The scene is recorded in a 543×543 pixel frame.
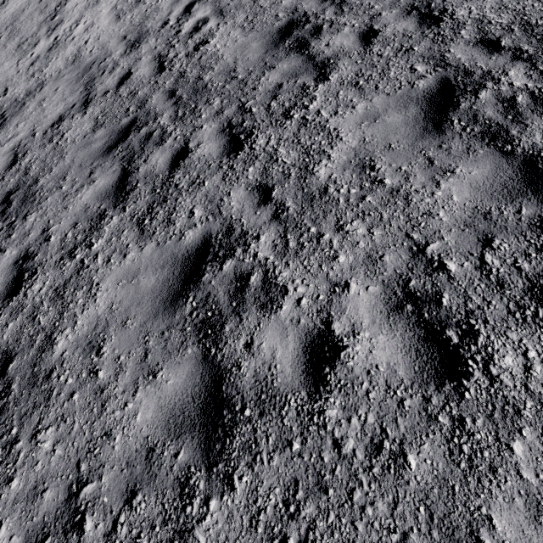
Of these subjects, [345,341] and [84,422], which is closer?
[345,341]

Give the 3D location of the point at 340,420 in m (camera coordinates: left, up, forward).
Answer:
(-0.59, -1.27, 2.31)

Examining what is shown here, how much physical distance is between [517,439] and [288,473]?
1.72m

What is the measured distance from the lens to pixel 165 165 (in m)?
4.77

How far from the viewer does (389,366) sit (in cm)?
240

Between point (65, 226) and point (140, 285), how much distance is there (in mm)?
2301

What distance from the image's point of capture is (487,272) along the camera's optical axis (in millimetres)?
2574

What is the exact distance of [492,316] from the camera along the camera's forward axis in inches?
94.0

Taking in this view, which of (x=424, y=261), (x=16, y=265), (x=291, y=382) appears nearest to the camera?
(x=291, y=382)

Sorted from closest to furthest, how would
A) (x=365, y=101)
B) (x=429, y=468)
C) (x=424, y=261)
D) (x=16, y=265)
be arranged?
(x=429, y=468)
(x=424, y=261)
(x=365, y=101)
(x=16, y=265)

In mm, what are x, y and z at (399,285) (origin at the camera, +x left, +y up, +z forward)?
(-1285, -141, 2732)

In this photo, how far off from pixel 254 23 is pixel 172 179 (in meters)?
4.98

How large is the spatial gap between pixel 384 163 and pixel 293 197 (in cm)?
126

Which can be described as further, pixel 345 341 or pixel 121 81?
pixel 121 81

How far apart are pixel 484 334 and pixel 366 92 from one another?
3929 millimetres

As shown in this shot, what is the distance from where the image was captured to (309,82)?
189 inches

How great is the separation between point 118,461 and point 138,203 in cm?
356

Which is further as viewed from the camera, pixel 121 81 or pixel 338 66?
pixel 121 81

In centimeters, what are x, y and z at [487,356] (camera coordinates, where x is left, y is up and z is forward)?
(-179, -71, 226)

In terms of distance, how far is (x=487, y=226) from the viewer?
2787 millimetres

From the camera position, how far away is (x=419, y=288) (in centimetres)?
266

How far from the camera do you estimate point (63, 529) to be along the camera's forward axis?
8.02ft

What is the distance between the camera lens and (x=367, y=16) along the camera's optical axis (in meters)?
5.35
